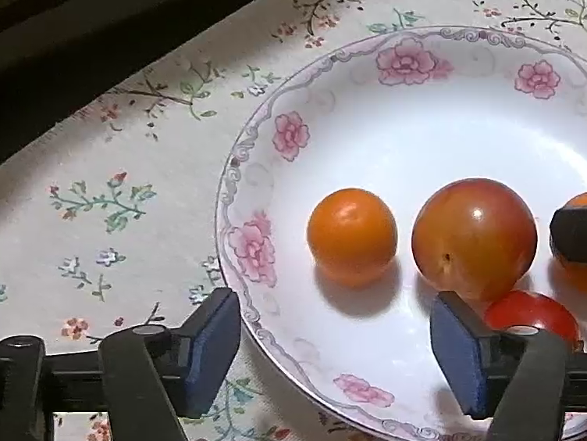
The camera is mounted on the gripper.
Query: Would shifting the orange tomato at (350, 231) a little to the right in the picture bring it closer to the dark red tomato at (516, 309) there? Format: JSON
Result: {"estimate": "yes"}
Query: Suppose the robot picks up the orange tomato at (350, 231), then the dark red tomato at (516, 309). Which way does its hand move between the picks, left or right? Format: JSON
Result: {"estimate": "right"}
